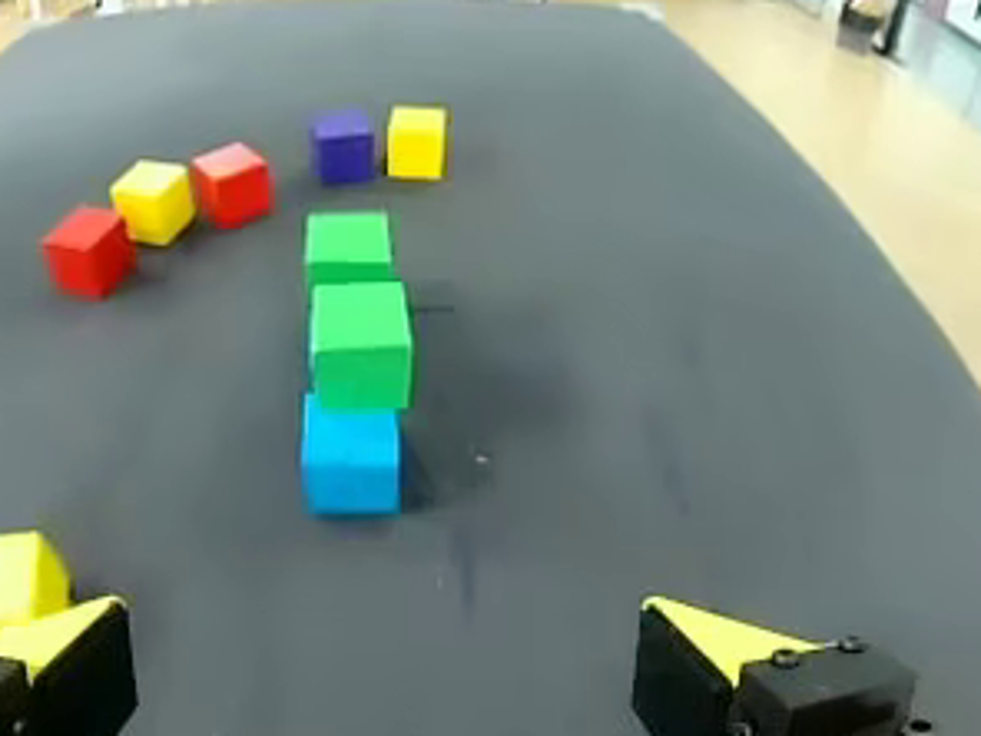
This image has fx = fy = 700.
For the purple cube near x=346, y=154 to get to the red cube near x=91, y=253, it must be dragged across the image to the left.
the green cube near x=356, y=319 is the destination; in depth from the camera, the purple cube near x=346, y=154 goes closer
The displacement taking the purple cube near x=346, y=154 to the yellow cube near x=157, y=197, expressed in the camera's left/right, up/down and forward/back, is 9cm to the left, 3cm down and 5cm back.
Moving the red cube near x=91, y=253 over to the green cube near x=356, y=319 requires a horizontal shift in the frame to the right.
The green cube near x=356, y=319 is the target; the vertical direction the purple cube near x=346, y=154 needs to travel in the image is down.
